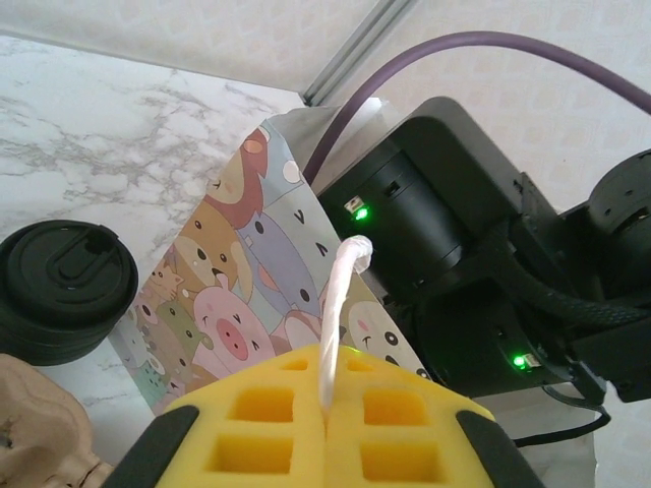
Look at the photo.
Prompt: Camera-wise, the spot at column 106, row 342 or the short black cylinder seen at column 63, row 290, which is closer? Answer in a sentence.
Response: Between the spot at column 106, row 342 and the short black cylinder seen at column 63, row 290, the one that comes first in depth is the short black cylinder seen at column 63, row 290.

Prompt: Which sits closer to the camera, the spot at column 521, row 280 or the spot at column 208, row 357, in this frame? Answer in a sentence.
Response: Of the spot at column 521, row 280 and the spot at column 208, row 357, the one in front from the camera's view is the spot at column 521, row 280.

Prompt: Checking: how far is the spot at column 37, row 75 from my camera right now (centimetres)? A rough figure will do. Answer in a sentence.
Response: The depth of the spot at column 37, row 75 is 41 cm.

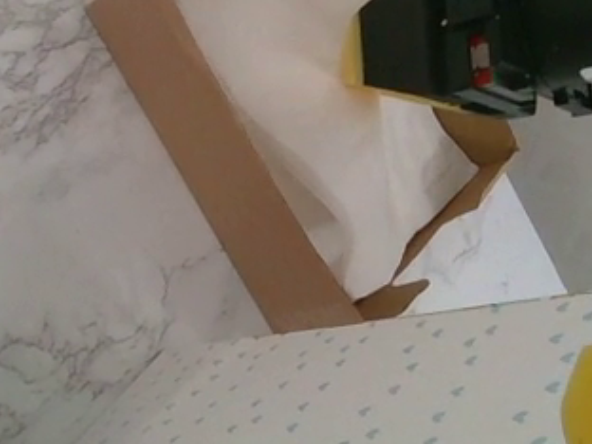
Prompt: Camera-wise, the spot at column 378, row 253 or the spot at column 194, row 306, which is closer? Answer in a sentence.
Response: Between the spot at column 378, row 253 and the spot at column 194, row 306, the one that comes first in depth is the spot at column 194, row 306.

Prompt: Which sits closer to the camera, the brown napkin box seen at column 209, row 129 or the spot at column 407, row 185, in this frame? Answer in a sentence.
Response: Of the brown napkin box seen at column 209, row 129 and the spot at column 407, row 185, the one in front from the camera's view is the brown napkin box seen at column 209, row 129.

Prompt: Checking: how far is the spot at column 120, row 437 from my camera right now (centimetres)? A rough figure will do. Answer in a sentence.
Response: The depth of the spot at column 120, row 437 is 27 cm.

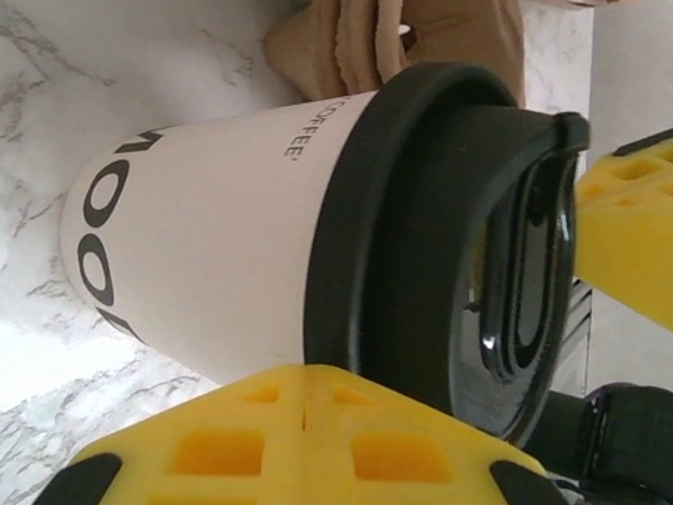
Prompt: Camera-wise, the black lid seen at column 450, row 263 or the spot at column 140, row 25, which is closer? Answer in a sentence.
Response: Between the black lid seen at column 450, row 263 and the spot at column 140, row 25, the one that comes first in depth is the black lid seen at column 450, row 263.

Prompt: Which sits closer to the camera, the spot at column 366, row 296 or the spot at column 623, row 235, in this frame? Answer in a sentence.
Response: Of the spot at column 366, row 296 and the spot at column 623, row 235, the one in front from the camera's view is the spot at column 366, row 296.

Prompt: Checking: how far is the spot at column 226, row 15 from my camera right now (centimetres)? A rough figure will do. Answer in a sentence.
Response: The depth of the spot at column 226, row 15 is 20 cm.

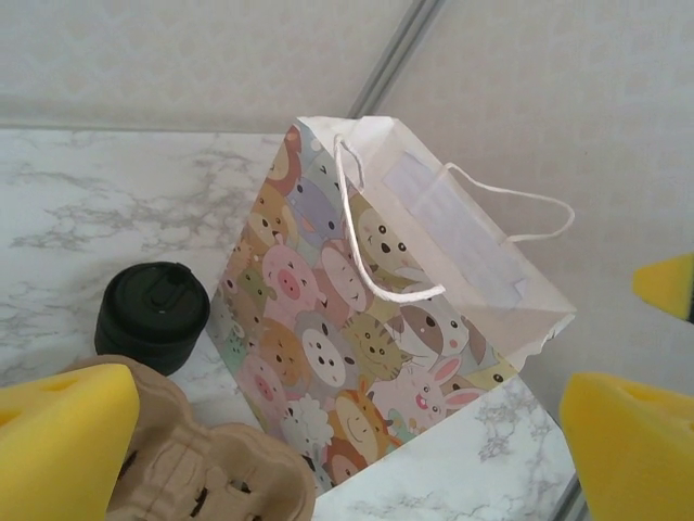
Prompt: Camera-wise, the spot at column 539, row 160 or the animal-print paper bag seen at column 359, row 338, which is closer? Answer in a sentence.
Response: Between the spot at column 539, row 160 and the animal-print paper bag seen at column 359, row 338, the one that comes first in depth is the animal-print paper bag seen at column 359, row 338.

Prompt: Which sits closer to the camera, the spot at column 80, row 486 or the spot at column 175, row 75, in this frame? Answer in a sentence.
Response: Of the spot at column 80, row 486 and the spot at column 175, row 75, the one in front from the camera's view is the spot at column 80, row 486.

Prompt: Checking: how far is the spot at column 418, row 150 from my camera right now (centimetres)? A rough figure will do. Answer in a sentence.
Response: The depth of the spot at column 418, row 150 is 35 cm.

